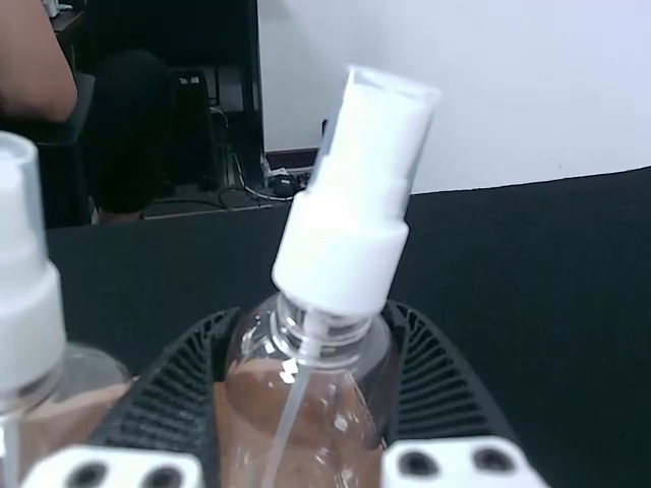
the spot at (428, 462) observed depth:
8 cm
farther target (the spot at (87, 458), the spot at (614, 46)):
the spot at (614, 46)
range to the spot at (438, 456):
8 cm
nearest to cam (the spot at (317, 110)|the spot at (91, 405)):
the spot at (91, 405)
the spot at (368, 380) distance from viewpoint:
11 cm
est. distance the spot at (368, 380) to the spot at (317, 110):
153 cm
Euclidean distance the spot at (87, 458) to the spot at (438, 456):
6 cm
